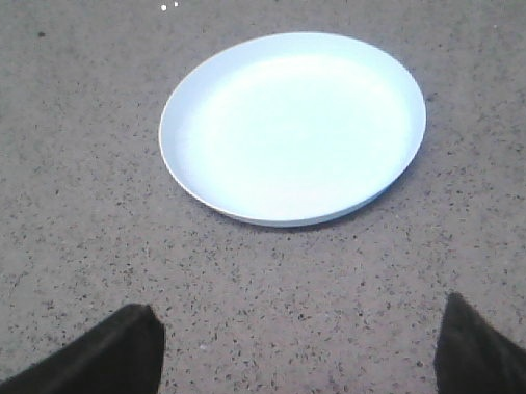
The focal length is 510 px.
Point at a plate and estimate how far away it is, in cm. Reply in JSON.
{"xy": [291, 129], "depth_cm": 37.5}
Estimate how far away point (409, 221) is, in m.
0.318
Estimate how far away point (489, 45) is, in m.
0.409
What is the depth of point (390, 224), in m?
0.319
